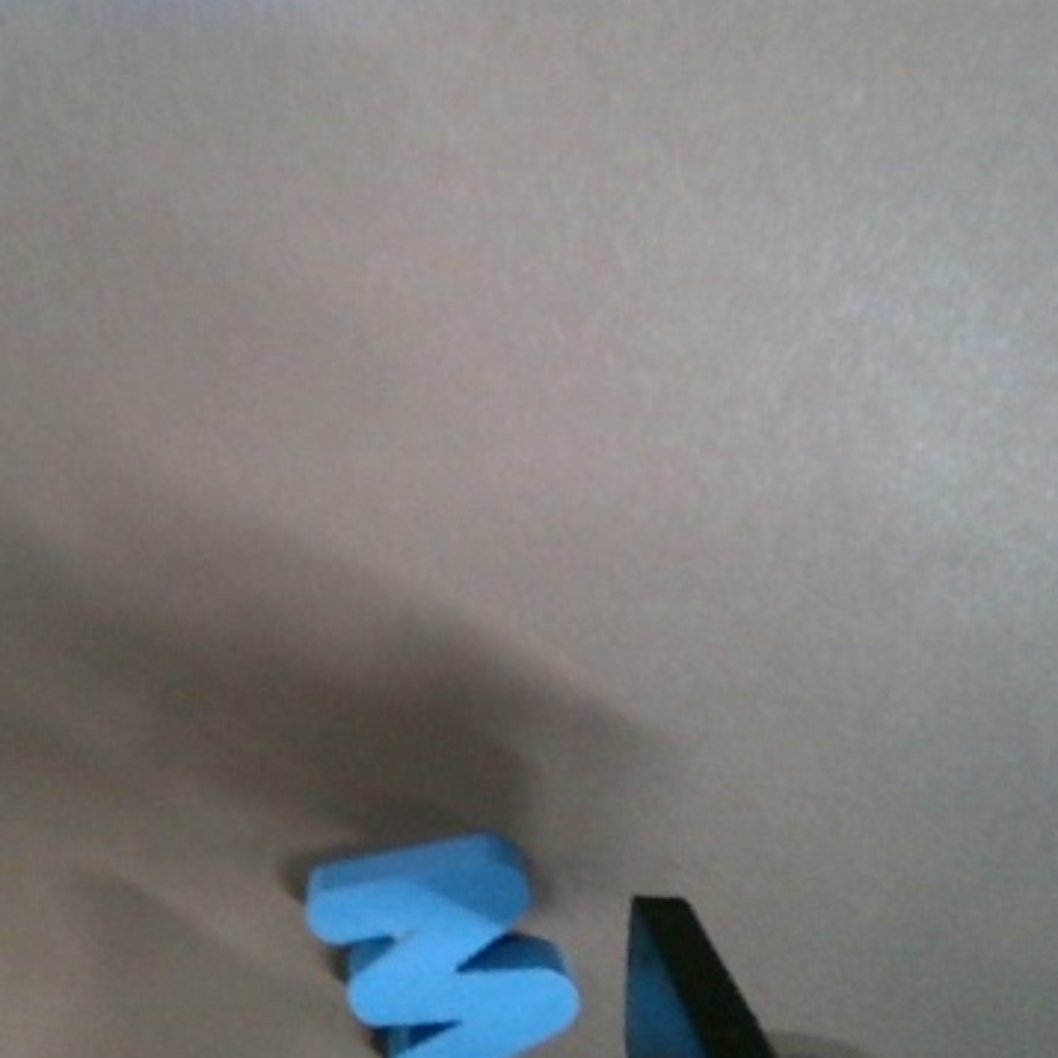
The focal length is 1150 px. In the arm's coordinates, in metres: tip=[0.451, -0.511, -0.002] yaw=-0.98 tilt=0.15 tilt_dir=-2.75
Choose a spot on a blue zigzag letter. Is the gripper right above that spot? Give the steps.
Blue zigzag letter: pixel (443, 964)
Going straight down, the gripper lands at: (297, 921)
Error right in the image ≈ 0.021 m
Error up in the image ≈ -0.002 m
Image right, in the arm's axes = (cos(yaw), sin(yaw)) = (cos(-0.98), sin(-0.98)) = (0.557, -0.830)
Image up, in the arm's axes = (-sin(yaw), cos(yaw)) = (0.830, 0.557)
Move = error right × image right + error up × image up = 0.021 × (0.557, -0.830) + (-0.002) × (0.830, 0.557) = (0.010, -0.019) m
Goal = tip + move = (0.451, -0.511) + (0.010, -0.019) = (0.461, -0.530) m
Length of the move = √(0.010² + (-0.019)²) = 0.021 m
Lined up (within 0.02 m)? 0.021 ≥ 0.02, so no
